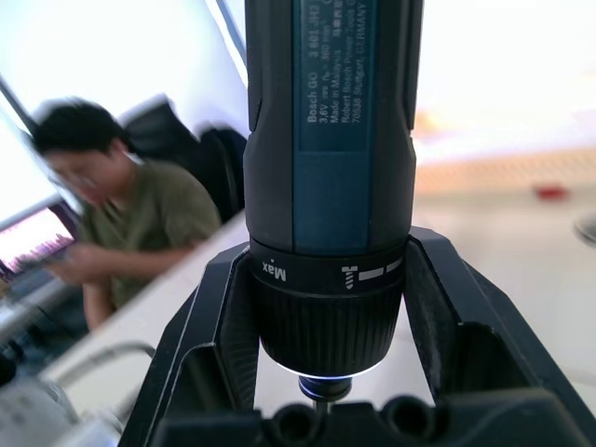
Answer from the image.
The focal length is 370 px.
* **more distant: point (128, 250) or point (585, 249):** Point (128, 250).
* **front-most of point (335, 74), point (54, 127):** Point (335, 74).
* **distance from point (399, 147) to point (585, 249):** 0.425 m.
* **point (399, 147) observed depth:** 0.070 m.
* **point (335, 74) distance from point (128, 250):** 1.002 m.
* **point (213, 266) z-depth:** 0.080 m.
